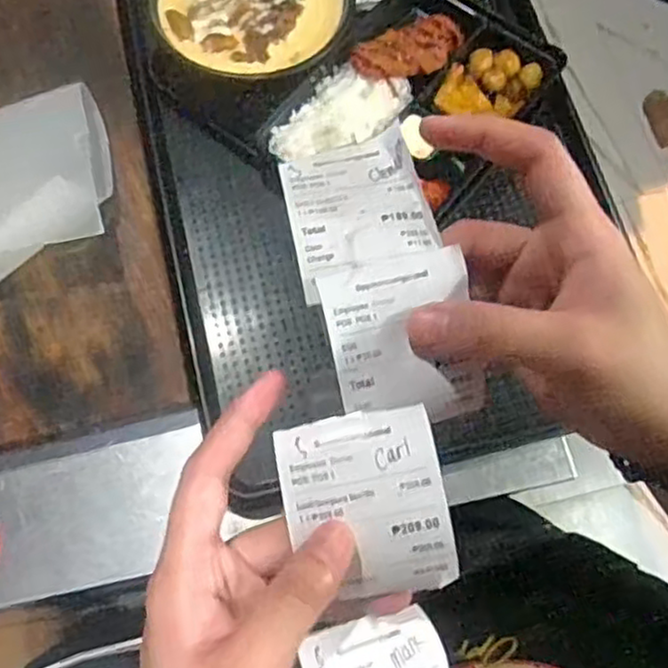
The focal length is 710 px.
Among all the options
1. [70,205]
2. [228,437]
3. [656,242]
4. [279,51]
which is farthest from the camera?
[656,242]

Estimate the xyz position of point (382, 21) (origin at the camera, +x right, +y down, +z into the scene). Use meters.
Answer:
(0.048, -0.309, 0.699)

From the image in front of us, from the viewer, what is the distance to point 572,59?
1.717 metres

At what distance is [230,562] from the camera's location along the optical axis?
243 millimetres

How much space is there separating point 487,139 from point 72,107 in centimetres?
45.7

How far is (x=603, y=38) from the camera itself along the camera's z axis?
171.2cm

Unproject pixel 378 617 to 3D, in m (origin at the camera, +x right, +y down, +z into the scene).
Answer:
(0.017, 0.105, 0.260)

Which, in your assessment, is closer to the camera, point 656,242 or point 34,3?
point 34,3

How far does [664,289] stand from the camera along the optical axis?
5.134 ft

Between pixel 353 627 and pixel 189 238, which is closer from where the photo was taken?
pixel 353 627

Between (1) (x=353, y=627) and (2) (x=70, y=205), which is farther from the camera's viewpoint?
(2) (x=70, y=205)

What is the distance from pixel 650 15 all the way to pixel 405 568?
6.315 ft

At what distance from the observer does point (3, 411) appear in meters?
0.581

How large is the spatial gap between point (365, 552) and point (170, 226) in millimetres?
466

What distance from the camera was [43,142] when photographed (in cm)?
59.1

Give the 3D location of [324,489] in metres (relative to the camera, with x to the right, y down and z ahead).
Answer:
(-0.003, 0.055, 0.249)

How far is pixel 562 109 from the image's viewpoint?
68.9cm

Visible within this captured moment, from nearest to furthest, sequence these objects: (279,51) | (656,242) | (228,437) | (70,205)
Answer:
(228,437), (70,205), (279,51), (656,242)

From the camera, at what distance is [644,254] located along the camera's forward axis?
63.06 inches

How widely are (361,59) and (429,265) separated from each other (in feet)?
1.555

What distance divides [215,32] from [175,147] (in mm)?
113

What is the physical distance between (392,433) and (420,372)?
2.6cm

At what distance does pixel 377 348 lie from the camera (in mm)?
258
